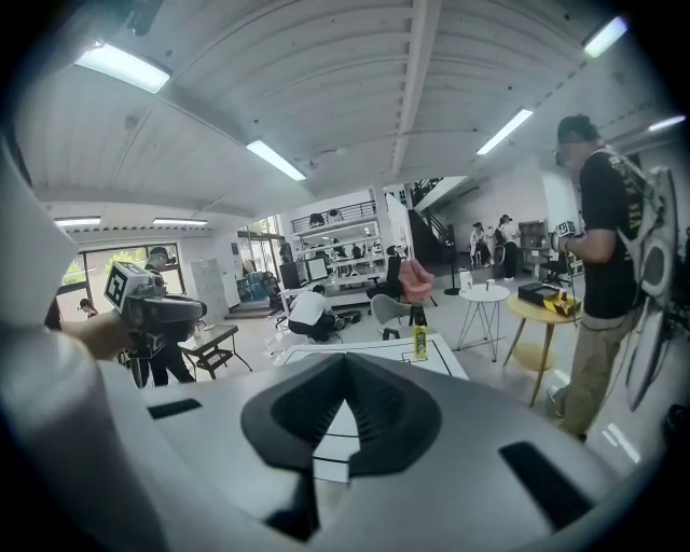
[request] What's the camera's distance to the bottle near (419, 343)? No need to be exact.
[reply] 0.6 m
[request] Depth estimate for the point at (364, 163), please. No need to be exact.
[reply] 2.8 m
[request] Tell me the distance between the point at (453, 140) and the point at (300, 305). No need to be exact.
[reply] 3.7 m
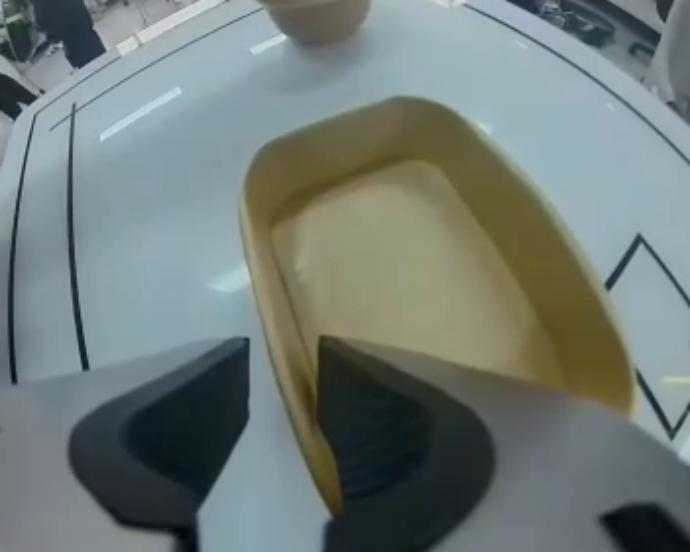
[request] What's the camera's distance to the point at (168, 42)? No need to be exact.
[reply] 0.2 m
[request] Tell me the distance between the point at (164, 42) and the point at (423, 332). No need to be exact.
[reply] 0.4 m
